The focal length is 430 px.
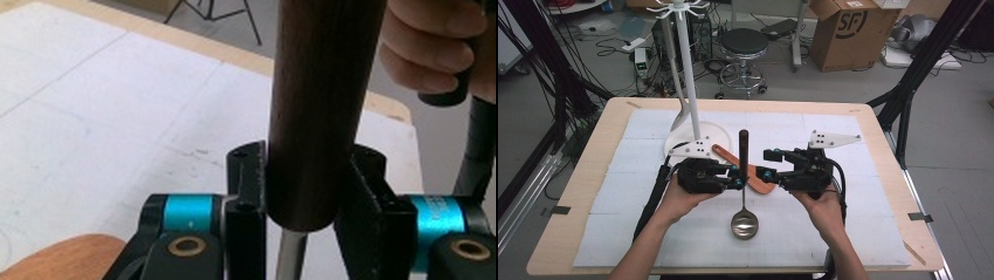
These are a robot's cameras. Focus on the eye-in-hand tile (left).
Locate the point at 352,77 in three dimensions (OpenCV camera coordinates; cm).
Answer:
(1.9, -1.2, 8.0)

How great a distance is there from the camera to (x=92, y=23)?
21.61 inches

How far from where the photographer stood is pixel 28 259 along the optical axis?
0.25m

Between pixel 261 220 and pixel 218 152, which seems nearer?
pixel 261 220

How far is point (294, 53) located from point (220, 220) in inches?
1.36

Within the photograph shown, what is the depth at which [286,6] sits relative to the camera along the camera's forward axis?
0.255 ft

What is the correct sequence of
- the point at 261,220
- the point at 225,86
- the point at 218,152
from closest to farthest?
1. the point at 261,220
2. the point at 218,152
3. the point at 225,86

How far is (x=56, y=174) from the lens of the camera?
1.062ft

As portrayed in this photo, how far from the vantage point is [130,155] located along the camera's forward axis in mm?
360

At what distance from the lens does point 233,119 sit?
17.38 inches

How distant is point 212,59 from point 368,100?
0.21m

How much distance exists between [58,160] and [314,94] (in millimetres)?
301

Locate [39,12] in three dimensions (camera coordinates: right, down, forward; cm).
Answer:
(-25.5, -15.4, 53.9)

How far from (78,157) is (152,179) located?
0.201ft

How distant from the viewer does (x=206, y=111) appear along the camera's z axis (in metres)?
0.44

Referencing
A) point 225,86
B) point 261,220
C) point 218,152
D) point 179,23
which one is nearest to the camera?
point 261,220

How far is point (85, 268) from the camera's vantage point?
0.832ft

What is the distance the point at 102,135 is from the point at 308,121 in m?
0.32

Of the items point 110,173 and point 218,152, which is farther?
point 218,152

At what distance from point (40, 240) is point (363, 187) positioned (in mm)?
250

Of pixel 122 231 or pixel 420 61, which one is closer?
pixel 420 61

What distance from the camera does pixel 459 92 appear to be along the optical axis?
0.706 feet

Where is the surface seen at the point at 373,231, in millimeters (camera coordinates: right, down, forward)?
(23, 17, 79)
